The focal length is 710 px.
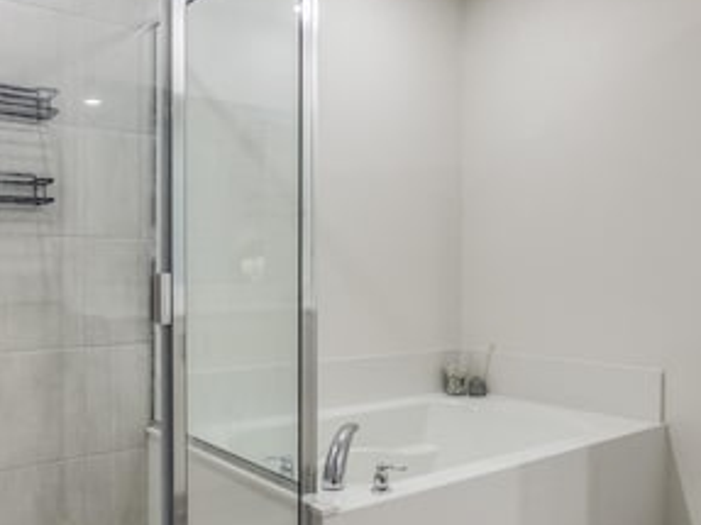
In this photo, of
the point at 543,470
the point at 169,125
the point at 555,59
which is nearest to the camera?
the point at 169,125

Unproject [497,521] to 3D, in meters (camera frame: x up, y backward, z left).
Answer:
(-0.74, -2.01, -0.42)

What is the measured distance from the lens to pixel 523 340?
3064 millimetres

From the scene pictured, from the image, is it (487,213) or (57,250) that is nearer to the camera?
(57,250)

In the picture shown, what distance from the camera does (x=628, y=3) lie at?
2646 mm

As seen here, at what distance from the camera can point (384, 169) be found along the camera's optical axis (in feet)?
10.2

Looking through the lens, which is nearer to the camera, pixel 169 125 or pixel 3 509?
pixel 169 125

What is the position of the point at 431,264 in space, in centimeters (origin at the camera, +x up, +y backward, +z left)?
(-1, -325, -38)

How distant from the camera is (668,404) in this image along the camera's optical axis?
2533mm

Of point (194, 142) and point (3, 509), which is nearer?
point (194, 142)

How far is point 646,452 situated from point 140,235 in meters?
1.88

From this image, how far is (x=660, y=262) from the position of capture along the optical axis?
8.33 ft

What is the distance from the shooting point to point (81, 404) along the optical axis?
242 cm

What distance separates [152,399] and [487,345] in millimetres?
1646

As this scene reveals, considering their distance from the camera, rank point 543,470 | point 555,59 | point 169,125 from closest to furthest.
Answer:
point 169,125 → point 543,470 → point 555,59

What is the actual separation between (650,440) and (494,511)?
824mm

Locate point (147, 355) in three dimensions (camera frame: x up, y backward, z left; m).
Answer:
(-0.28, -2.25, 0.61)

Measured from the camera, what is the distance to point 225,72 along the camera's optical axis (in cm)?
193

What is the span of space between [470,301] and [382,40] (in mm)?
1258

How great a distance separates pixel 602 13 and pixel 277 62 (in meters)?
1.51

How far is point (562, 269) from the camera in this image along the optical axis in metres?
2.89

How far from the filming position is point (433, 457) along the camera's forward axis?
9.48 ft

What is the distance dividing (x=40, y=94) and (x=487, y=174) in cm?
186
